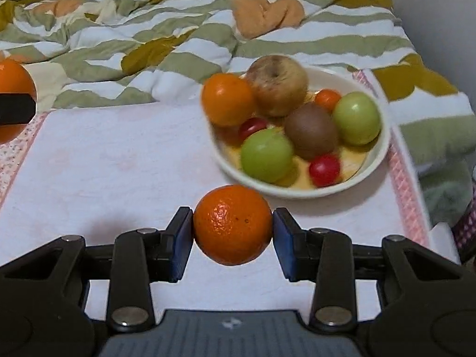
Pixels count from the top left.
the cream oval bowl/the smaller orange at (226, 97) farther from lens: the cream oval bowl
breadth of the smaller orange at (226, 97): 6 cm
